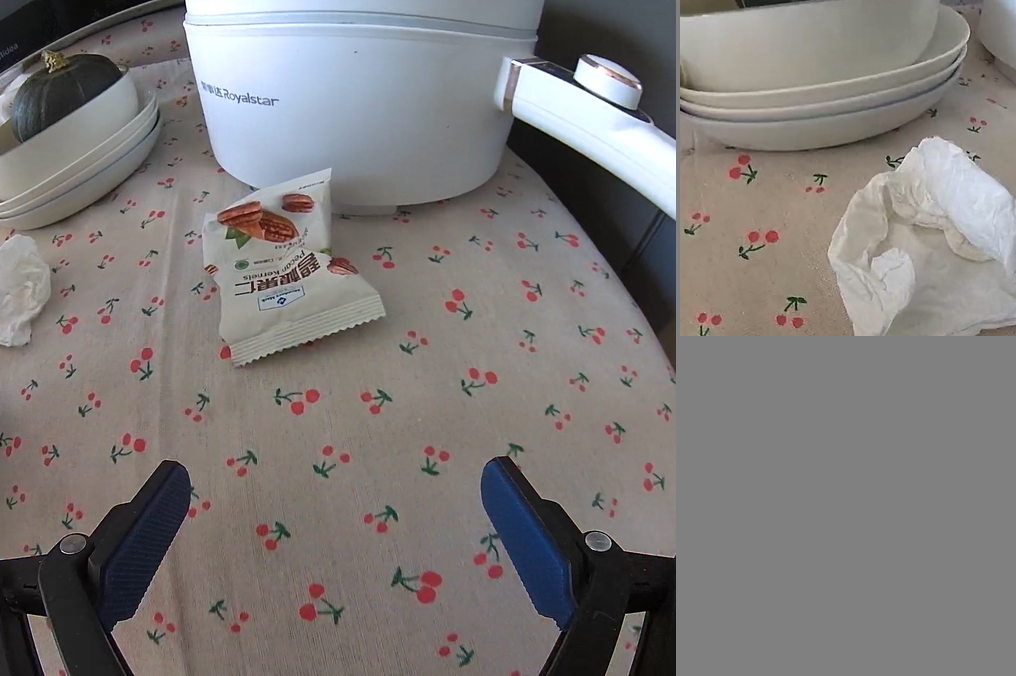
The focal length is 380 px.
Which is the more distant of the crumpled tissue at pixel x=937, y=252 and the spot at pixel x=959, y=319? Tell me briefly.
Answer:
The crumpled tissue at pixel x=937, y=252 is farther.
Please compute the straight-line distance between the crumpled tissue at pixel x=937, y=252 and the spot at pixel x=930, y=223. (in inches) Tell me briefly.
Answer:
It's about 0.4 in.
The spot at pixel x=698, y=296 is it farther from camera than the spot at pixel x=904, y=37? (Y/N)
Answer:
N
